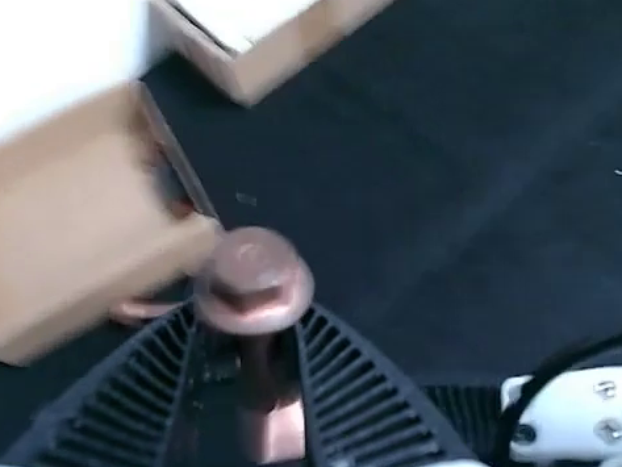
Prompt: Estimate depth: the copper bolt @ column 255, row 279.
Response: 11.1 centimetres

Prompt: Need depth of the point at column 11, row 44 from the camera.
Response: 40.3 centimetres

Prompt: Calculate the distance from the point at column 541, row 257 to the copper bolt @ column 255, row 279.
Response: 29.1 centimetres

